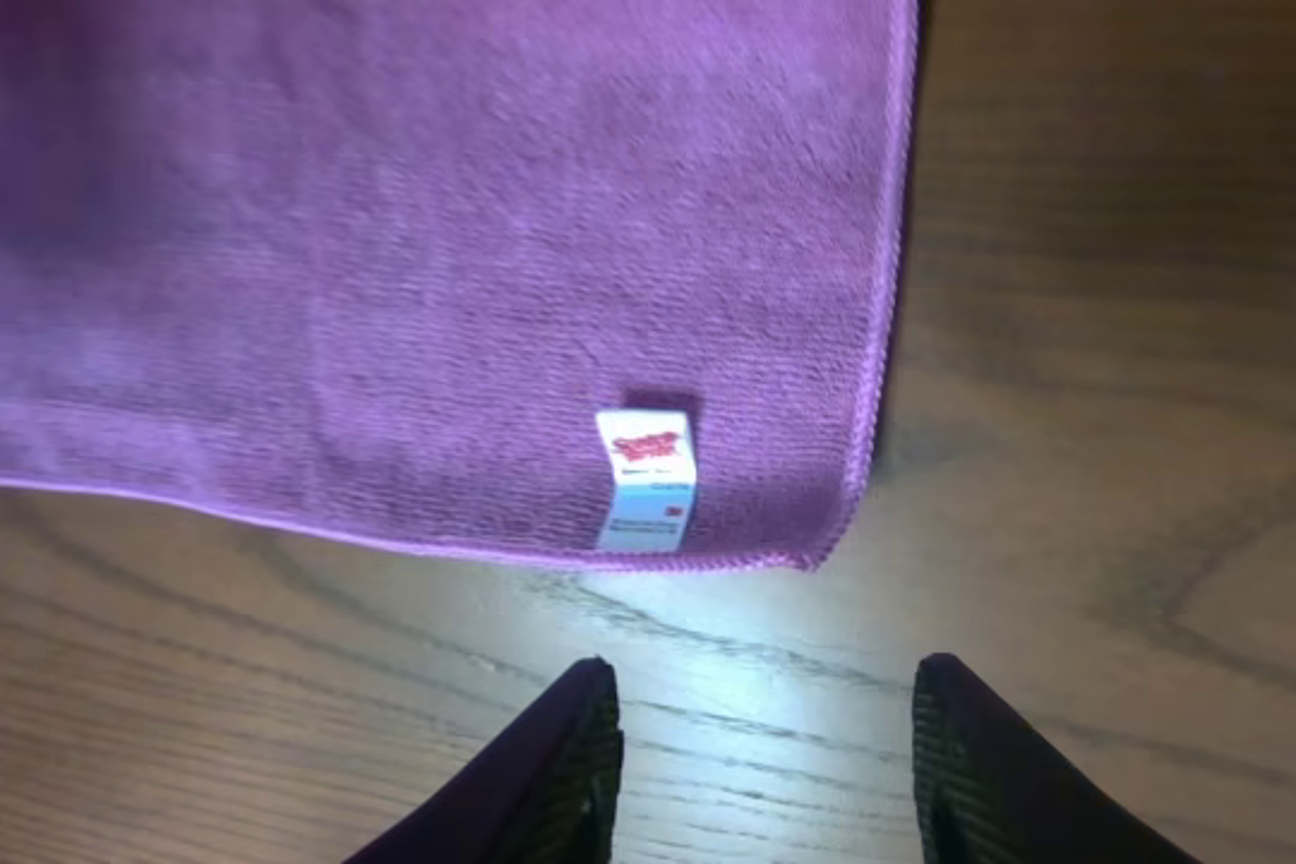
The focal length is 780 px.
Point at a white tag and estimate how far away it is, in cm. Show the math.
Location: (649, 442)
Edge pixels: (645, 411), (645, 550)
Span in the image = 550 - 411 = 139 px
True span ~ 3.3 cm
Depth = focal length * true span / span in the image = 780 * 3.3 / 139 = 18.5 cm
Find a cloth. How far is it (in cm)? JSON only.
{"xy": [404, 229], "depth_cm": 19.1}
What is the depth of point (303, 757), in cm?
23.2
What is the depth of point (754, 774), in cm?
20.0
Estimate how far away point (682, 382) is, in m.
0.18
